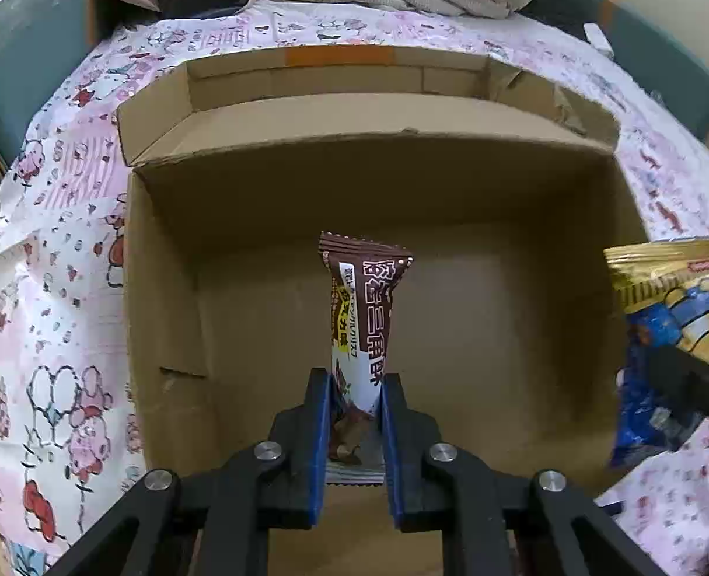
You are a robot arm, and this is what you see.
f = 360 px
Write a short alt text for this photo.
A gripper holds a wrapped snack over an open cardboard box on a cartoon-print cloth.
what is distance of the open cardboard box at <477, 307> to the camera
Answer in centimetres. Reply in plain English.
Seen from the camera, the open cardboard box at <477, 307> lies at a depth of 24.3 cm.
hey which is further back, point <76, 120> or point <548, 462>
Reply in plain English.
From the camera's viewpoint, the farther of point <76, 120> and point <548, 462> is point <76, 120>.
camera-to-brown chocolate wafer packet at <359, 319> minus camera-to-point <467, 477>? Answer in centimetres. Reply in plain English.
The brown chocolate wafer packet at <359, 319> is more remote from the camera than point <467, 477> by 4.1 cm.
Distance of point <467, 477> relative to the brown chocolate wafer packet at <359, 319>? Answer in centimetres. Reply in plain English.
The real-world distance between the brown chocolate wafer packet at <359, 319> and point <467, 477> is approximately 5.7 cm.
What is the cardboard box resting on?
The cardboard box is on a pink and white cloth printed with cartoon characters.
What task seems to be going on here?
Moving packaged snacks into or out of a box
